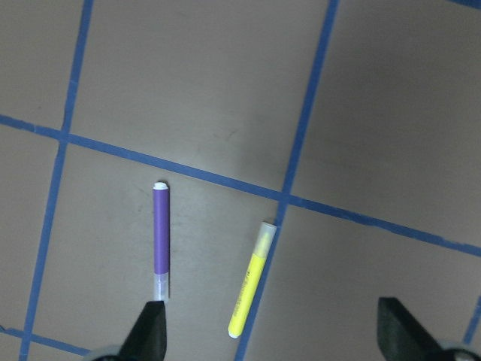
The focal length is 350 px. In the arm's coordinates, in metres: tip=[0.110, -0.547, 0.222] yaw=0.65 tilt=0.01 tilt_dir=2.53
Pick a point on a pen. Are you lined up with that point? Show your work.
Pen: pixel (267, 229)
Spot straight below the gripper: (256, 214)
Offset right in the picture ≈ 0.012 m
Offset up in the picture ≈ -0.015 m
Picture right, in the arm's axes = (cos(yaw), sin(yaw)) = (cos(0.65), sin(0.65)) = (0.796, 0.605)
Picture up, in the arm's axes = (-sin(yaw), cos(yaw)) = (-0.605, 0.796)
Move = offset right × picture right + offset up × picture up = 0.012 × (0.796, 0.605) + (-0.015) × (-0.605, 0.796) = (0.019, -0.005) m
Goal = tip + move = (0.110, -0.547) + (0.019, -0.005) = (0.129, -0.552) m
Length of the move = √(0.019² + (-0.005)²) = 0.01965 m
Lined up (within 0.02 m)? 0.01965 < 0.02, so yes
